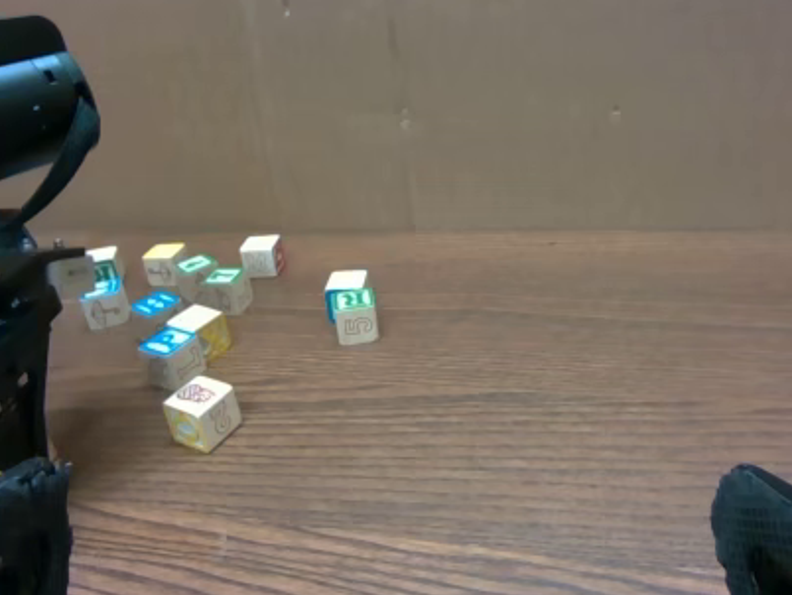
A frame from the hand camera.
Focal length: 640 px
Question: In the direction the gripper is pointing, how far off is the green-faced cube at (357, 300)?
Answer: 34.6 centimetres.

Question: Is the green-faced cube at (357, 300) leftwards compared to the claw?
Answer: Yes.

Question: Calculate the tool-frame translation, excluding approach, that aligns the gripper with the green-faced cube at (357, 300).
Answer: Left: 4.1 centimetres, then down: 15.1 centimetres.

